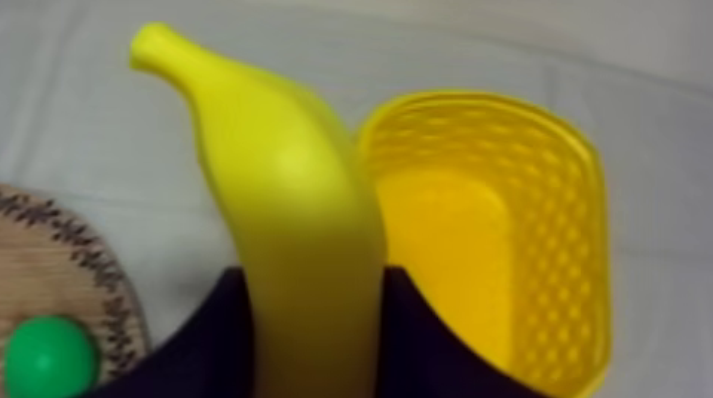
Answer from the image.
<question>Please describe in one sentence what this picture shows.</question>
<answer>A dark gripper holds a yellow banana above a pale surface, with a yellow basket to the right and a green rounded object on a brown, pattern-edged round item at the lower left.</answer>
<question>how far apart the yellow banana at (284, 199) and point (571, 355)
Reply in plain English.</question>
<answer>Just about 0.320 metres.</answer>
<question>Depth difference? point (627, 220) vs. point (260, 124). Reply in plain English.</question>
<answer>Point (627, 220) sits 0.376 metres further back.</answer>
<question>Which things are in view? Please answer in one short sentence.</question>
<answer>A banana, a yellow basket, a green rounded object, a round brown item with a patterned edge and parts of a dark gripper are in view.</answer>
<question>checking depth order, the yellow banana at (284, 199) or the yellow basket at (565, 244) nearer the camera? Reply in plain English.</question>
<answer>Pretty sure it's the yellow banana.</answer>
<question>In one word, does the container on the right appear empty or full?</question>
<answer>Empty</answer>
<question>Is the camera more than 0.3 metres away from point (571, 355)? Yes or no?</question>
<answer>Yes</answer>
